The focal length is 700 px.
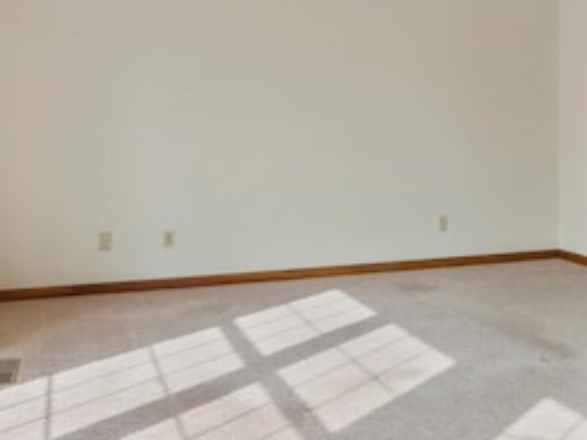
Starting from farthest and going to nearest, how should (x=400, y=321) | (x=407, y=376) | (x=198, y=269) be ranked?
(x=198, y=269)
(x=400, y=321)
(x=407, y=376)

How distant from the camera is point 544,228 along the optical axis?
552cm

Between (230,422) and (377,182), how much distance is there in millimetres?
2705

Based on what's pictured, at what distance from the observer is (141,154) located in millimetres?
4569

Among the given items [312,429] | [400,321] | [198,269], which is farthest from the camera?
[198,269]

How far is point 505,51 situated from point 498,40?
0.36 ft

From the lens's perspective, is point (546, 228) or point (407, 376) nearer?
point (407, 376)

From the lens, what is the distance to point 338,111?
4898 mm

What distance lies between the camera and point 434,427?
2586 mm

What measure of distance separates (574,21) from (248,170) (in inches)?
110

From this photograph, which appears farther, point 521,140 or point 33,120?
point 521,140

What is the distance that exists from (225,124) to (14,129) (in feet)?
4.18

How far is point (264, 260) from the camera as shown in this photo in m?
4.89

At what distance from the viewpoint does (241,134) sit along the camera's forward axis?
186 inches

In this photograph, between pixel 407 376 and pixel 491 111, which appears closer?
pixel 407 376

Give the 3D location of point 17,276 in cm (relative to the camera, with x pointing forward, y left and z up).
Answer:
(449, 165, -31)

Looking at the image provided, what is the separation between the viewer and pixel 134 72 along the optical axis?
4490 millimetres

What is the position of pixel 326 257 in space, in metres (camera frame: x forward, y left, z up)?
(5.01, -0.25, -0.24)

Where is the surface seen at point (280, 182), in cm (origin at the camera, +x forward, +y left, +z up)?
(485, 7, 28)

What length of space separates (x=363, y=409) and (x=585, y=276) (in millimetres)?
2831

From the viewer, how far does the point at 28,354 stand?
348cm

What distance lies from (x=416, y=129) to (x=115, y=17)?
2.23 meters

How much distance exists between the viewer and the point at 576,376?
303 centimetres
